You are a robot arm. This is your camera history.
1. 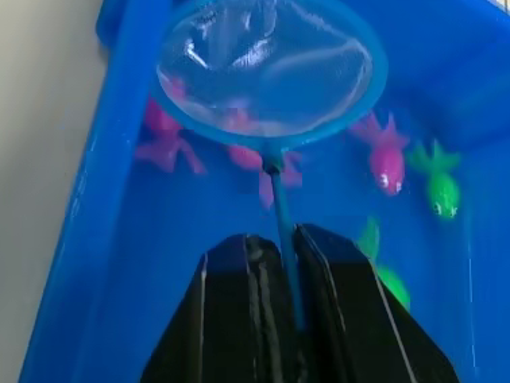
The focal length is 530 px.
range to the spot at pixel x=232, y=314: 3 in
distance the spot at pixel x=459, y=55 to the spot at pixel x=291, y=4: 4 in
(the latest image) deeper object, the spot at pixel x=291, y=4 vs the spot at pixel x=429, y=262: the spot at pixel x=429, y=262
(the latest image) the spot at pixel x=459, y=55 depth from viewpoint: 9 in
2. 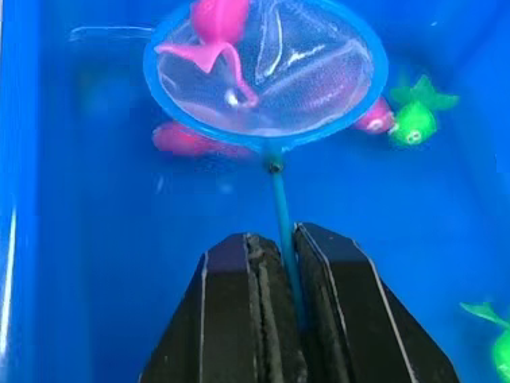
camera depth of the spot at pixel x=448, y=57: 9 in
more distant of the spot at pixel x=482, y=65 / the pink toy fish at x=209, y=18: the spot at pixel x=482, y=65
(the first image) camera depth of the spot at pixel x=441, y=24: 9 in
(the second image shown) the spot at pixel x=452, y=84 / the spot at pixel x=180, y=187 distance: 5 in
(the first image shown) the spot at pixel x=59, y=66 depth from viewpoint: 7 in
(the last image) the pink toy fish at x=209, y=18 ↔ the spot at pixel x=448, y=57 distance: 5 in
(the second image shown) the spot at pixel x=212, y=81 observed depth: 6 in
